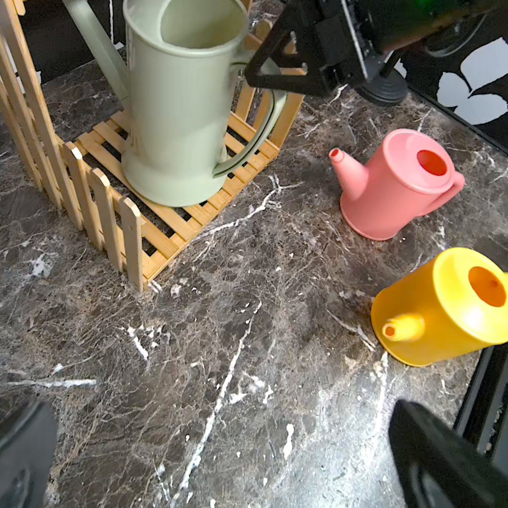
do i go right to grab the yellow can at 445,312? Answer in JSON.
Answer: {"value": true}
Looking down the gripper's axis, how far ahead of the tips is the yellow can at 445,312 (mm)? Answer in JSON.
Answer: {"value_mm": 201}
